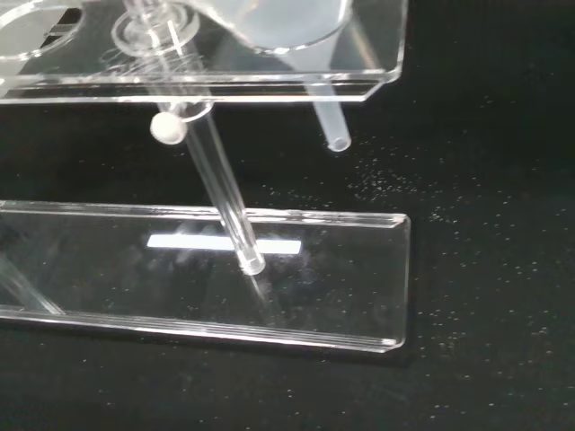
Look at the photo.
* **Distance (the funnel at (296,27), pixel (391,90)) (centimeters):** 28.6
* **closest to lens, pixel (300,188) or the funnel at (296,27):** funnel at (296,27)
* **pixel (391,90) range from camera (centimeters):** 46.1
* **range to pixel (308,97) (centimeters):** 19.4
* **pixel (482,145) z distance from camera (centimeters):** 40.5
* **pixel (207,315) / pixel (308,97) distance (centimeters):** 19.5
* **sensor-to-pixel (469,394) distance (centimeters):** 29.4
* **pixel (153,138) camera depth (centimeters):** 47.0
